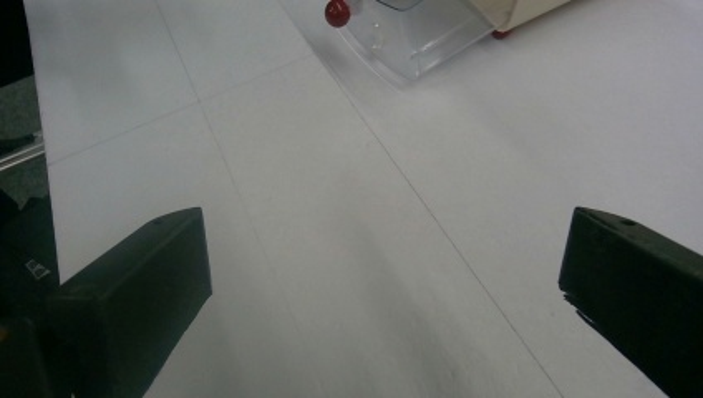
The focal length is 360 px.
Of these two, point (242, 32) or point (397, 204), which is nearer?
point (397, 204)

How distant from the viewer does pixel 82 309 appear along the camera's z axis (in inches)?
2.17

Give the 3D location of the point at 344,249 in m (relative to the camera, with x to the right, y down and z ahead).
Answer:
(-0.004, 0.028, 0.196)

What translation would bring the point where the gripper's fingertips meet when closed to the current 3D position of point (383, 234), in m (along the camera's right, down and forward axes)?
(0.009, 0.013, 0.086)

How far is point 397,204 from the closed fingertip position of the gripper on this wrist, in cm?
9.6

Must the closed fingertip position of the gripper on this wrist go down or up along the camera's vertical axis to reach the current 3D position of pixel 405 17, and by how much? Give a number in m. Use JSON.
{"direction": "up", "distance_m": 0.102}

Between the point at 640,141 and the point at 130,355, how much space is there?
0.271m

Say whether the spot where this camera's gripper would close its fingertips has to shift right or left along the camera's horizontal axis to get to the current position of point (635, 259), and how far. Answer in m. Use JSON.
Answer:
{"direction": "right", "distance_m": 0.048}

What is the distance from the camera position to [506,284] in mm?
181

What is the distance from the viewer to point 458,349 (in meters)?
0.169

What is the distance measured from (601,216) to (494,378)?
0.111 metres

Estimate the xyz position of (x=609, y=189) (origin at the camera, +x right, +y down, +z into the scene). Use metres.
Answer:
(0.146, -0.005, 0.202)

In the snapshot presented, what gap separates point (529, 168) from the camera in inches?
8.36

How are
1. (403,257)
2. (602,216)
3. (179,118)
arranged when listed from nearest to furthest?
1. (602,216)
2. (403,257)
3. (179,118)

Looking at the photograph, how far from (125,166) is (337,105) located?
14.5 centimetres

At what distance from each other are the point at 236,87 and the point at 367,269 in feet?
0.539

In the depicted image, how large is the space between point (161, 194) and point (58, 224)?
6.3 centimetres

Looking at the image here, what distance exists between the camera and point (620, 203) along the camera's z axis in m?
0.198

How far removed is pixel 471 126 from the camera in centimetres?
22.9

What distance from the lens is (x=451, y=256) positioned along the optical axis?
0.190m

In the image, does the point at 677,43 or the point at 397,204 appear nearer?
the point at 397,204

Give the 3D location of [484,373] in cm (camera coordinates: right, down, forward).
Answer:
(6.1, 8.0, 16.3)

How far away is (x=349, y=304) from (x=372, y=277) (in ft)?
0.059

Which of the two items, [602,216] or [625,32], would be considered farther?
[625,32]

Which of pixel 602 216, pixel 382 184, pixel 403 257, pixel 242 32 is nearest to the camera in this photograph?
pixel 602 216

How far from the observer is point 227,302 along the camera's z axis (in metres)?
0.188

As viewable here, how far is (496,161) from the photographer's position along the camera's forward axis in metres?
0.216
